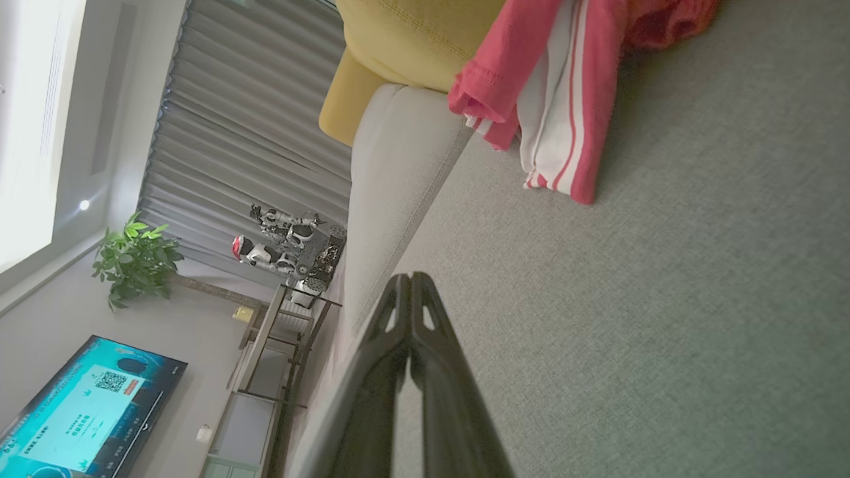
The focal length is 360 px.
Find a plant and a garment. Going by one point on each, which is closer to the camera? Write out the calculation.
Plant: pixel (135, 261), depth ≈ 313.1 cm
Garment: pixel (560, 87), depth ≈ 21.4 cm
Compare the depths: 21.4 < 313.1
Closer to the camera: garment
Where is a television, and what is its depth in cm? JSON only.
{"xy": [75, 418], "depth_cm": 218.3}
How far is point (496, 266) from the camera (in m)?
0.263
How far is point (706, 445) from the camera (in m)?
0.127
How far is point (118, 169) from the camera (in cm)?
353.5
